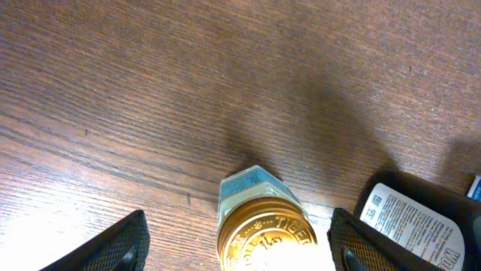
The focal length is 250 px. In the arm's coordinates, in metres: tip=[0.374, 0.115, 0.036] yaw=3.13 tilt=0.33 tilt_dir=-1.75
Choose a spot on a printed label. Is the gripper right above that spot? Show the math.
Printed label: at (423, 230)
Going straight down, the gripper lands at: (238, 222)
Gap right in the image ≈ 0.079 m
Gap up in the image ≈ -0.006 m
Image right, in the arm's axes = (cos(yaw), sin(yaw)) = (cos(3.13), sin(3.13)) = (-1.000, 0.012)
Image up, in the arm's axes = (-sin(yaw), cos(yaw)) = (-0.012, -1.000)
Move = gap right × image right + gap up × image up = 0.079 × (-1.000, 0.012) + (-0.006) × (-0.012, -1.000) = (-0.079, 0.007) m
Goal = tip + move = (0.374, 0.115) + (-0.079, 0.007) = (0.295, 0.122) m
Length of the move = √((-0.079)² + 0.007²) = 0.079 m
Lined up (within 0.02 m)? 0.079 ≥ 0.02, so no
